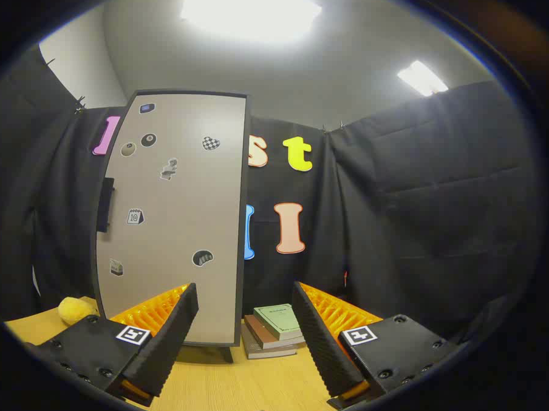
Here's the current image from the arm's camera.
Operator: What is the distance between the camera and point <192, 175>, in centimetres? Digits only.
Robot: 41.6
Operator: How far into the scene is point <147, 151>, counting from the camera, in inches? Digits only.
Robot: 15.4
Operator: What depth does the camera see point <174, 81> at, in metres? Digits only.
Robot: 1.674
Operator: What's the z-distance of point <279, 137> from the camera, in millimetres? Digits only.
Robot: 1133
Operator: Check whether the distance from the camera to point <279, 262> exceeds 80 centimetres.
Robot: yes
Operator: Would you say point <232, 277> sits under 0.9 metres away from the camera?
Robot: yes
